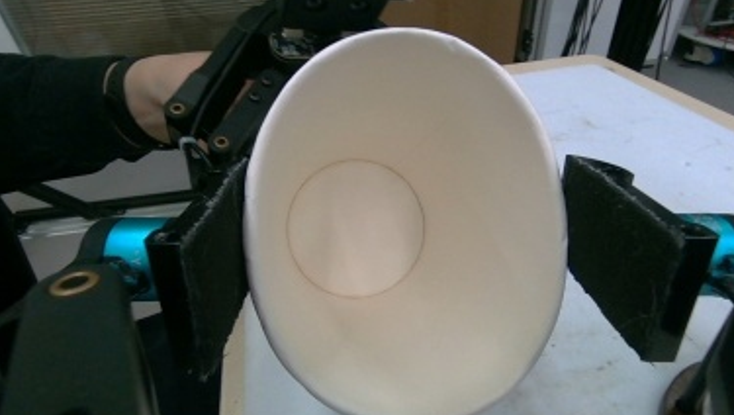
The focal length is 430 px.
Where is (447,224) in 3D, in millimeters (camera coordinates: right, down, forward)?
(27, 6, 141)

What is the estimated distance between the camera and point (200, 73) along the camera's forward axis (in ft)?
0.547

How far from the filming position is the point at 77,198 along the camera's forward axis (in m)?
1.525

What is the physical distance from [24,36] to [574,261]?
2.451 m

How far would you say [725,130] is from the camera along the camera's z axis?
44.4 cm

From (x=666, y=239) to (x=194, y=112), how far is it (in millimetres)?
152

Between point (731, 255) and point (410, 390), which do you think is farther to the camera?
point (410, 390)

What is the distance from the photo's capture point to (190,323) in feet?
0.241

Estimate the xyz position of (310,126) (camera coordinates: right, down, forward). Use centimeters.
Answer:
(-1.5, -2.1, 11.2)

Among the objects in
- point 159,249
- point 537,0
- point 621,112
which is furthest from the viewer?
point 537,0

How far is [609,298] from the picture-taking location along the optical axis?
89 mm

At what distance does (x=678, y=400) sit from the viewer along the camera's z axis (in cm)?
20.5

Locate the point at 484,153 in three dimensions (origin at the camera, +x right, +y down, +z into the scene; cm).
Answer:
(3.4, -1.5, 12.1)

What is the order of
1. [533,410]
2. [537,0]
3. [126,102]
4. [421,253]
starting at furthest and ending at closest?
[537,0], [126,102], [533,410], [421,253]

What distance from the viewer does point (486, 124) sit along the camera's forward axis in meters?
0.115

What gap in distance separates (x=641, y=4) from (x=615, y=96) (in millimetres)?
1009

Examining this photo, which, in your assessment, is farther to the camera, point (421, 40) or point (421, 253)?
point (421, 253)

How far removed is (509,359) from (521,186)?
4.4cm

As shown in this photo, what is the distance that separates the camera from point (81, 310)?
0.061m

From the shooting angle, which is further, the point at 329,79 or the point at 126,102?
the point at 126,102

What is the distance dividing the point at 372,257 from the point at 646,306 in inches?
3.40

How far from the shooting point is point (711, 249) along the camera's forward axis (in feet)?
0.224
